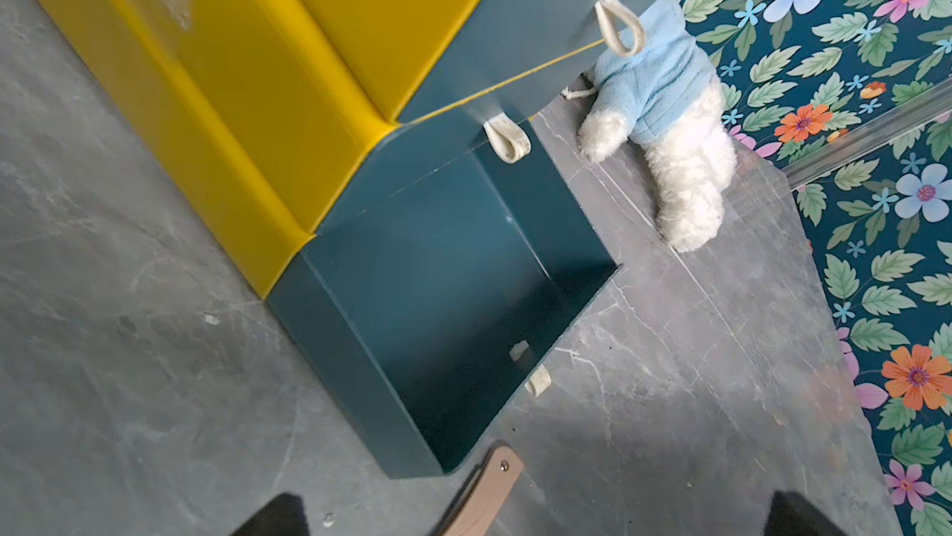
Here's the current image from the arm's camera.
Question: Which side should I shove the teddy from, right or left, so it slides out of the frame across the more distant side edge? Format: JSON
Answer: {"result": "right"}

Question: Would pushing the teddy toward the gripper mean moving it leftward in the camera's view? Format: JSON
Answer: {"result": "yes"}

